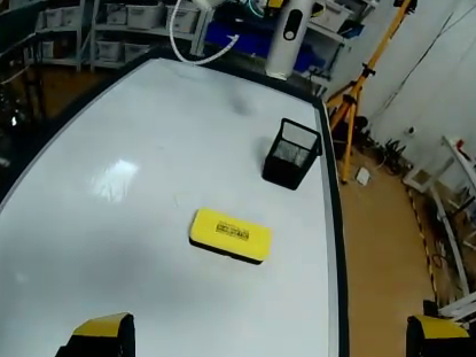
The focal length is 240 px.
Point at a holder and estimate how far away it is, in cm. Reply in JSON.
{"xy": [289, 154], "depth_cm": 40.0}
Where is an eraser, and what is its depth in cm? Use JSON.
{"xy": [229, 234], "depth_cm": 33.1}
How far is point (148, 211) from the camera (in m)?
0.323
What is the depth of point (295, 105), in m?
0.697
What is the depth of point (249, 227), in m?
0.347
